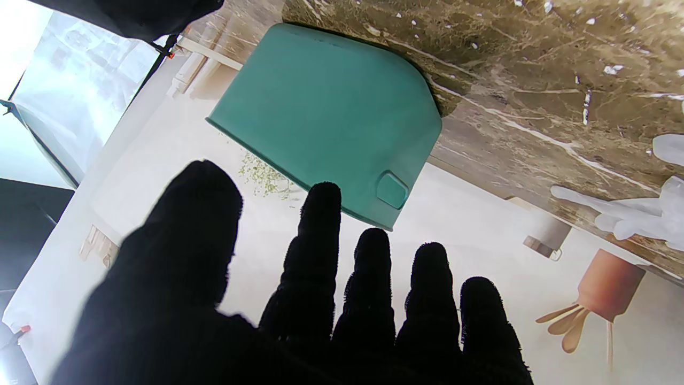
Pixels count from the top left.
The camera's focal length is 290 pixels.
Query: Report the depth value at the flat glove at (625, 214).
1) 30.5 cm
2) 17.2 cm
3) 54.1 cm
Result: 1) 30.5 cm
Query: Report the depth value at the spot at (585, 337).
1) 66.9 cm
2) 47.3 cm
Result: 2) 47.3 cm
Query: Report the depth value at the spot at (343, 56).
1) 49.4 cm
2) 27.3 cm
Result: 2) 27.3 cm
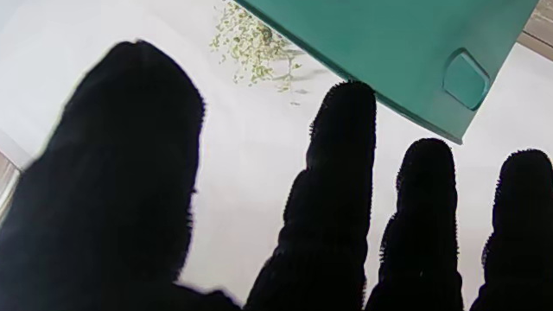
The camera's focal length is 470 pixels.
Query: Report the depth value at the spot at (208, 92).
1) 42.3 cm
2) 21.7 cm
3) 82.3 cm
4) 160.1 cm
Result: 3) 82.3 cm
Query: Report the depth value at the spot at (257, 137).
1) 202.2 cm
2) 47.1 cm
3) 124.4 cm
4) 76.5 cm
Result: 4) 76.5 cm
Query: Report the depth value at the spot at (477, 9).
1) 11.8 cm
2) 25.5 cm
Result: 2) 25.5 cm
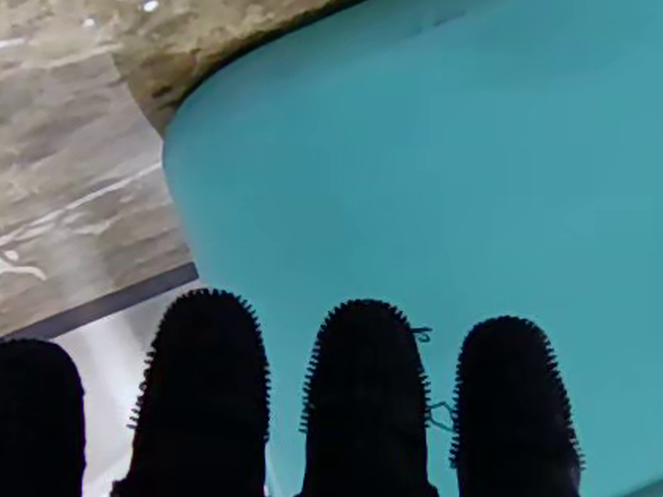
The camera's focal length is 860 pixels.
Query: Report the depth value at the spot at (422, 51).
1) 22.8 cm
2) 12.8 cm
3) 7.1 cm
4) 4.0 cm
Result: 1) 22.8 cm
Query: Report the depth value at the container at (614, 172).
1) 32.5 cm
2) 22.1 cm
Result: 2) 22.1 cm
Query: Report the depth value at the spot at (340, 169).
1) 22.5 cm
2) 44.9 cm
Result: 1) 22.5 cm
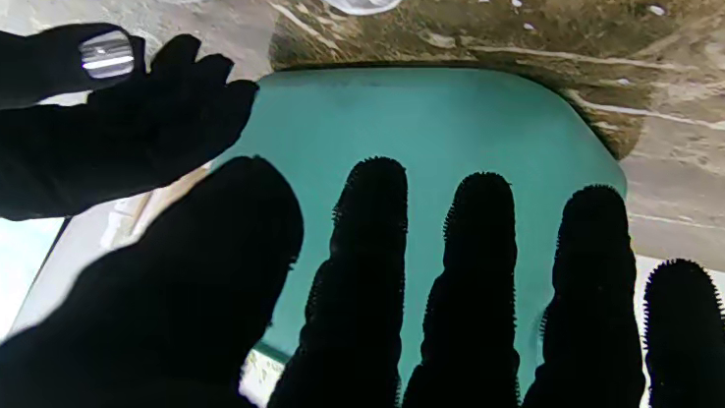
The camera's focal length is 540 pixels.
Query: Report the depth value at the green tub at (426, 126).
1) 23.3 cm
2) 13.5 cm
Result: 1) 23.3 cm
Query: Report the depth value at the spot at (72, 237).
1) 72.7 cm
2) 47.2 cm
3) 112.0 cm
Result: 3) 112.0 cm
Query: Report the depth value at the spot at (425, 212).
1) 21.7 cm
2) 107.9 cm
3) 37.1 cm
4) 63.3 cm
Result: 1) 21.7 cm
